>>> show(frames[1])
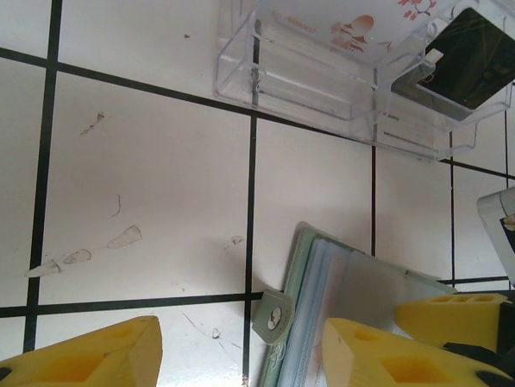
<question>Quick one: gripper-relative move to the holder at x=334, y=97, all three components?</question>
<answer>Right by 0.06 m, up by 0.04 m, forward by 0.16 m</answer>
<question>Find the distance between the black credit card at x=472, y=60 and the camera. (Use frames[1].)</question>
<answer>0.20 m</answer>
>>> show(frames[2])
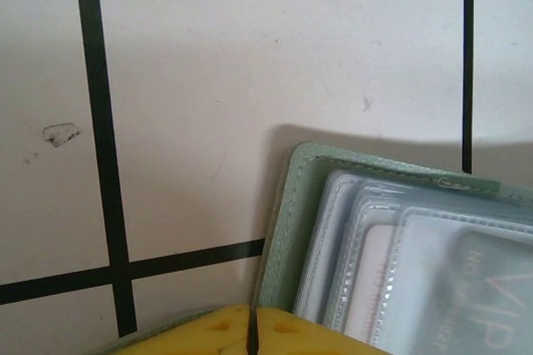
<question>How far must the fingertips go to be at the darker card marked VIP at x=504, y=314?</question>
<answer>0.08 m</answer>
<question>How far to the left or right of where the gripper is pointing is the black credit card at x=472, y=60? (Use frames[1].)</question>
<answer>Right by 0.14 m</answer>
